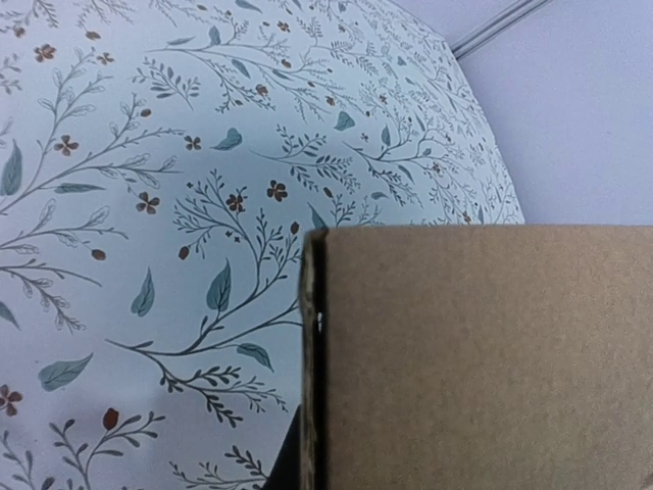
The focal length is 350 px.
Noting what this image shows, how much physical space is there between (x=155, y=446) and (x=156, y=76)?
234 mm

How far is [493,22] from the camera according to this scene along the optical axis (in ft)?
2.054

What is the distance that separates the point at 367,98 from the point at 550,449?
37.4cm

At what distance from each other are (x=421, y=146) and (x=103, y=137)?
0.344 metres

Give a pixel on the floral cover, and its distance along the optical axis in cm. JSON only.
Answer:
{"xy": [153, 153], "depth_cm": 19.3}

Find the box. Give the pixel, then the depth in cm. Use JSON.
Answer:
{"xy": [480, 357], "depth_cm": 4.7}

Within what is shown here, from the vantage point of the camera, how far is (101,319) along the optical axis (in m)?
0.149

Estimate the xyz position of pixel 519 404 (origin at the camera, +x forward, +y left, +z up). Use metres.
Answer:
(0.044, -0.031, -0.026)

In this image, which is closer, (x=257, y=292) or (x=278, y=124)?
(x=257, y=292)

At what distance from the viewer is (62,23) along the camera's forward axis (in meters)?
0.168

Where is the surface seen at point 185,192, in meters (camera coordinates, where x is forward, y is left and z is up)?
(0.200, 0.085, 0.029)

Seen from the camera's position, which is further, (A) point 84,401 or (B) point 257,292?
(B) point 257,292

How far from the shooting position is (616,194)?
48.7 centimetres

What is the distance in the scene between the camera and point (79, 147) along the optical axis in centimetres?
16.3

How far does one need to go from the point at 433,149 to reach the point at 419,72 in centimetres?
16.3

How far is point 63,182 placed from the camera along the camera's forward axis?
15.3cm

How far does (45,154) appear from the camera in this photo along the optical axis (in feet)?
0.488

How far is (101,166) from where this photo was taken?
0.557 ft

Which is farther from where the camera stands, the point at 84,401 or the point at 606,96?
the point at 606,96
